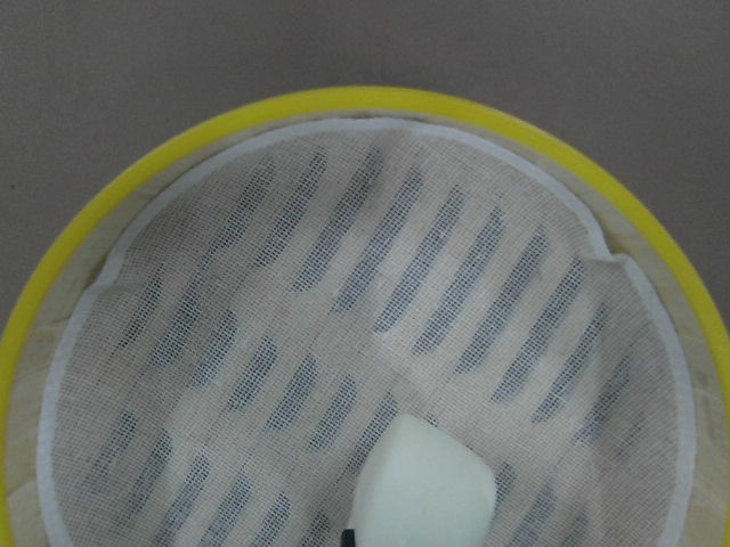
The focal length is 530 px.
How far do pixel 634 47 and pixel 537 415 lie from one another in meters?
0.139

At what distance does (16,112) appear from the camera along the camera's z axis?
205mm

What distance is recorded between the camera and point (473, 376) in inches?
7.23

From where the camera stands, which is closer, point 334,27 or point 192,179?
point 192,179

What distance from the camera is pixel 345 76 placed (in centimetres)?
20.0

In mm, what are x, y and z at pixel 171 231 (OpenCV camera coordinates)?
(-64, -15, 176)

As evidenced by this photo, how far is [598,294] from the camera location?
17.7 centimetres

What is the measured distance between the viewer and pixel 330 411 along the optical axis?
18.7 centimetres

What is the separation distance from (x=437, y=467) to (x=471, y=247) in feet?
0.239

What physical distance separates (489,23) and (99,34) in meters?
0.148

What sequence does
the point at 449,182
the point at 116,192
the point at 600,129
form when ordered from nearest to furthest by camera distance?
the point at 116,192 < the point at 449,182 < the point at 600,129

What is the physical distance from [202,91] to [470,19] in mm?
104

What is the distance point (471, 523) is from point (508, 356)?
0.201 feet

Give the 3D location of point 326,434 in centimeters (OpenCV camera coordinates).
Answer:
(-1.4, 5.6, 18.7)

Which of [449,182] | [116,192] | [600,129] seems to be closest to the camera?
[116,192]

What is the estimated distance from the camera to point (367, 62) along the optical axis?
19.9 cm

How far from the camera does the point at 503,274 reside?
0.180 m

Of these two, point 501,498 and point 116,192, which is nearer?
point 116,192

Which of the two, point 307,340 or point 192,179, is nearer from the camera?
point 192,179

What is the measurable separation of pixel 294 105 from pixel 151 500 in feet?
0.476

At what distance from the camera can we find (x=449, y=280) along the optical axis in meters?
0.181

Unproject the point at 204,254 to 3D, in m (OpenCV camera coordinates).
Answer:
(-0.054, -0.007, 0.180)

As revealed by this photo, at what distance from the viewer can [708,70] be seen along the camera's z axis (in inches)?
7.65
